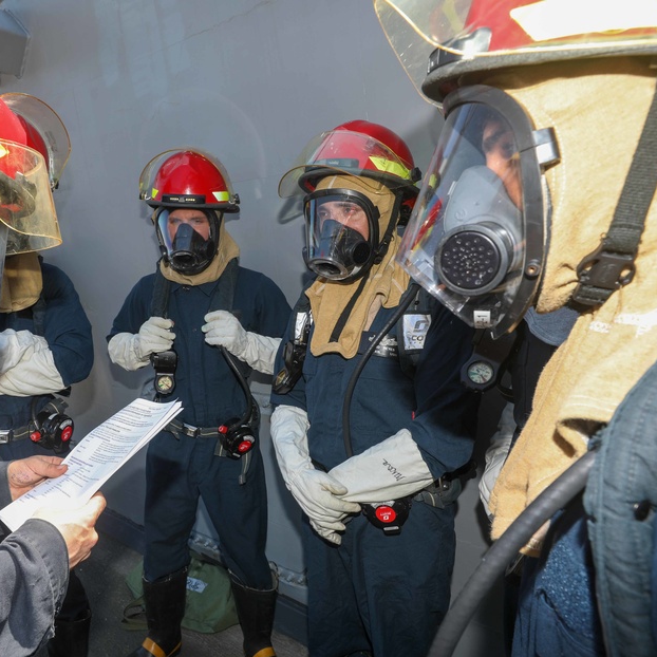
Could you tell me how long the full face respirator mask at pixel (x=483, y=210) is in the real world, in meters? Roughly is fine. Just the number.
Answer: 0.23
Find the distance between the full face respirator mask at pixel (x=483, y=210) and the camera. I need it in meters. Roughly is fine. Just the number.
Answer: 0.63
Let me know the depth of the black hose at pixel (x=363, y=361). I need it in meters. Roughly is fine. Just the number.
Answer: 1.15
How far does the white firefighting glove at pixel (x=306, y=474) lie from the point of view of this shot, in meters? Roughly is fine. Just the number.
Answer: 1.21
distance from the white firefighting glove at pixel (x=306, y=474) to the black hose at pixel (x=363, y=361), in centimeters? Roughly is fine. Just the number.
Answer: 23
